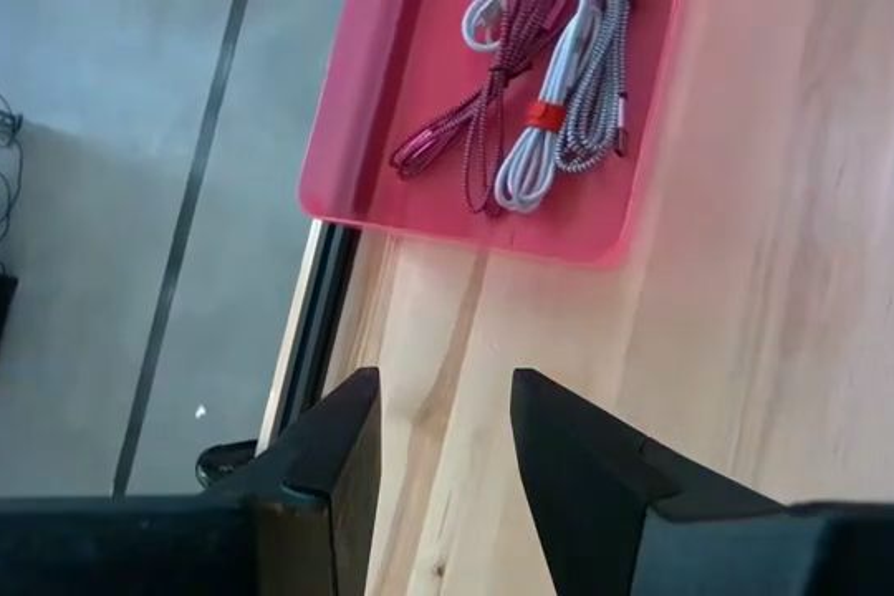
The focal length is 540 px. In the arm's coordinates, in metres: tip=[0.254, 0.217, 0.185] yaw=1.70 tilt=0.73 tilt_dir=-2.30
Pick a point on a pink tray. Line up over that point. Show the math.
Pink tray: at (404, 68)
Going straight down, the gripper lands at: (621, 398)
Gap right in the image ≈ -0.122 m
Gap up in the image ≈ 0.221 m
Image right, in the arm's axes = (cos(yaw), sin(yaw)) = (cos(1.70), sin(1.70)) = (-0.129, 0.992)
Image up, in the arm's axes = (-sin(yaw), cos(yaw)) = (-0.992, -0.129)
Move = gap right * image right + gap up * image up = -0.122 * (-0.129, 0.992) + 0.221 * (-0.992, -0.129) = (-0.203, -0.150) m
New position = tip + move = (0.254, 0.217) + (-0.203, -0.150) = (0.051, 0.067) m
Length of the move = sqrt((-0.203)^2 + (-0.150)^2) = 0.252 m
Lined up already (within 0.02 m)? 0.252 >= 0.02, so no
